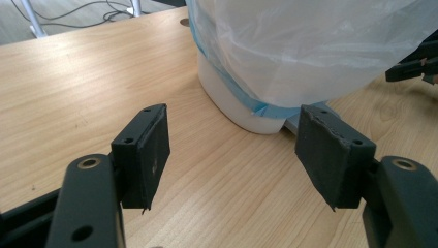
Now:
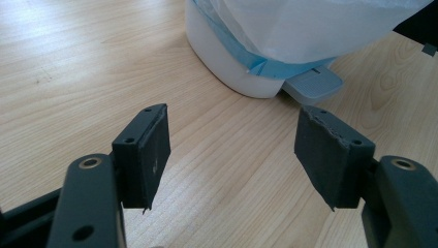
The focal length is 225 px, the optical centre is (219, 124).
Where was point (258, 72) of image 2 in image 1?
[261, 114]
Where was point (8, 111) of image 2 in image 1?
[54, 152]
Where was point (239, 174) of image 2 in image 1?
[246, 205]
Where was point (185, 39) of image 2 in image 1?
[198, 81]
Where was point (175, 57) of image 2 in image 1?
[189, 98]
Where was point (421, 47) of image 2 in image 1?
[420, 78]
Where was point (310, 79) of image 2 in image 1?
hidden
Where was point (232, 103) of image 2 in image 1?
[240, 140]
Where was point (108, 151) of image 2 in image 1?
hidden
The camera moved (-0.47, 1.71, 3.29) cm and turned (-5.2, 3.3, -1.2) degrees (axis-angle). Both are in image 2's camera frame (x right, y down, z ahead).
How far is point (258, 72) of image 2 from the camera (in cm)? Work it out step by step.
Match in image 1: (261, 114)
Lens distortion: small
Corrected for the turn = (261, 114) rotated by (5.2, -3.3, 1.2) degrees = (248, 94)
Shift in y = 94 − 72 = 22 px
Pixels from centre = 94 − 124 = -30 px
Depth = (focal length × move down − pixels from centre × move ahead) ÷ shift = (225 × 1.71 − (-30) × 3.29) ÷ 22 = (384.75 − (-98.7)) ÷ 22 = 483.45 ÷ 22 = 22.0 cm
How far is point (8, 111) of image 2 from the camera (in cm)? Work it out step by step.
Match in image 1: (54, 152)
Lens distortion: small
Corrected for the turn = (54, 152) rotated by (5.2, -3.3, 1.2) degrees = (34, 129)
Shift in x = 34 − 8 = 26 px
Pixels from centre = 34 − 219 = -185 px
Depth = (focal length × move right − pixels from centre × move ahead) ÷ shift = (225 × (-0.47) − (-185) × 3.29) ÷ 26 = (-105.75 − (-608.65)) ÷ 26 = 502.9 ÷ 26 = 19.3 cm
